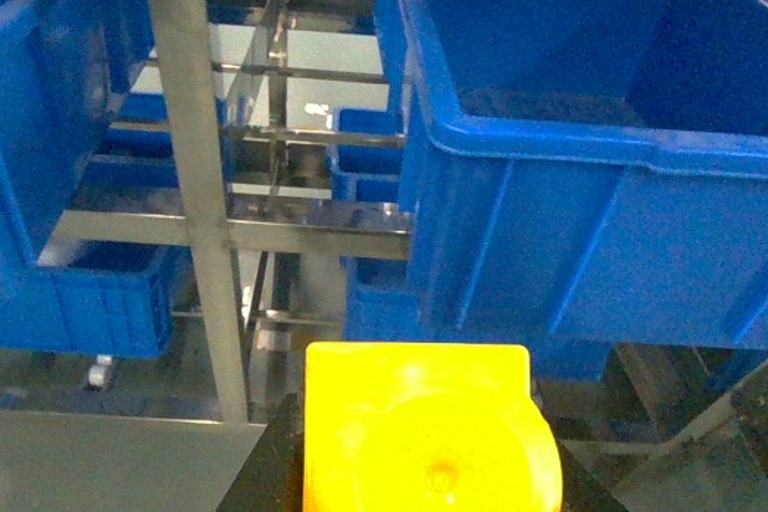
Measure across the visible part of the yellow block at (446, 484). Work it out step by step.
True span ≈ 3.1 cm
Endpoints: (304, 482), (563, 487)
Apparent span = √((563 − 304)² + (487 − 482)²) = 259 px
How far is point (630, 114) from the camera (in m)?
0.76
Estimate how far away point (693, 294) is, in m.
0.41
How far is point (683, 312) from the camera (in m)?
0.42
